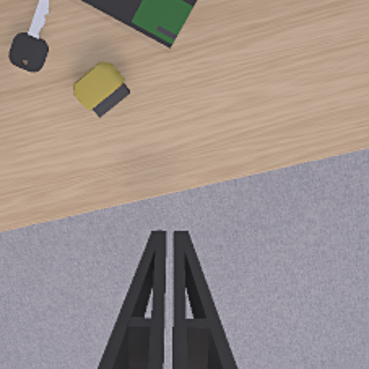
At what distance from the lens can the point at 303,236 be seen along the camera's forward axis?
143.0 cm

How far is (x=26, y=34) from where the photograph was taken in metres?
0.34

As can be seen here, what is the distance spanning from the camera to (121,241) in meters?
1.40

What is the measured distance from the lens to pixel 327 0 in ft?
1.13

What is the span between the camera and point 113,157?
0.39 m

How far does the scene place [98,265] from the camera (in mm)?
1432

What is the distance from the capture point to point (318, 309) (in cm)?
155.2

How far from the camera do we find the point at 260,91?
372 mm
